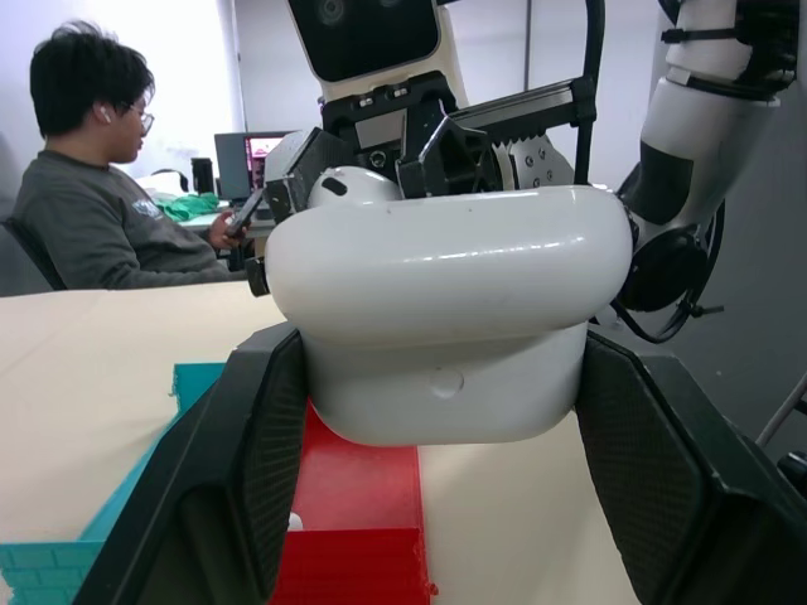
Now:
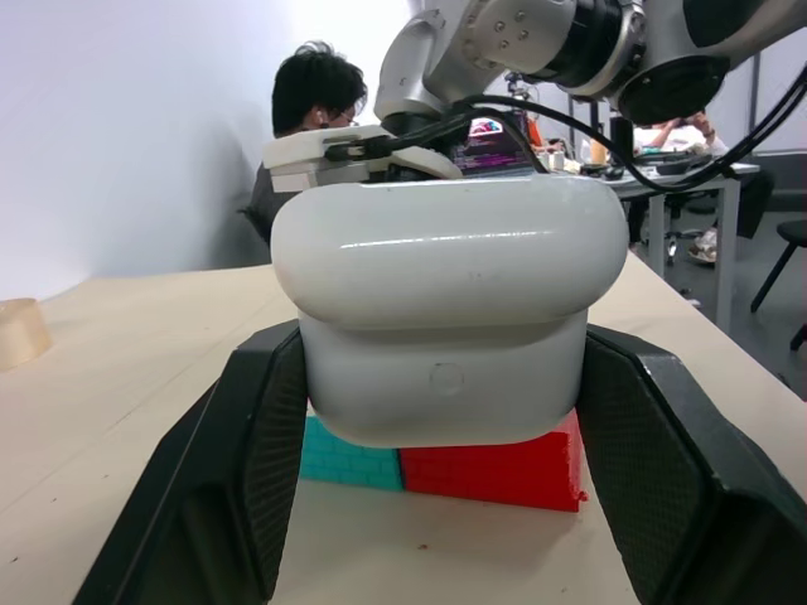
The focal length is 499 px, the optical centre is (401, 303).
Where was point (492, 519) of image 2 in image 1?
out of view
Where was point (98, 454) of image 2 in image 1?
out of view
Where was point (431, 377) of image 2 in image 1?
moved
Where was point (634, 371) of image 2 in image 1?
on the gripper
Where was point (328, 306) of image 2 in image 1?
moved
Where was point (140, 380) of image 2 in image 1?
out of view
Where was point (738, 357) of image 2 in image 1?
hidden
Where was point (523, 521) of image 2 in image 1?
out of view
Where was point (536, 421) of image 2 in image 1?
on the gripper
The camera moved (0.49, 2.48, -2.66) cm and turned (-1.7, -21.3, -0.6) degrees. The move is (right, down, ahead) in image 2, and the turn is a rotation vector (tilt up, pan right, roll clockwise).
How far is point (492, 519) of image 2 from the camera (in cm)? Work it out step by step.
Same point in image 1: out of view, so can't triangulate
Depth by eye ≈ 22.5 cm
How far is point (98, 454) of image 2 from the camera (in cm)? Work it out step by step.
Same point in image 1: out of view, so can't triangulate
Depth by eye ≈ 33.1 cm
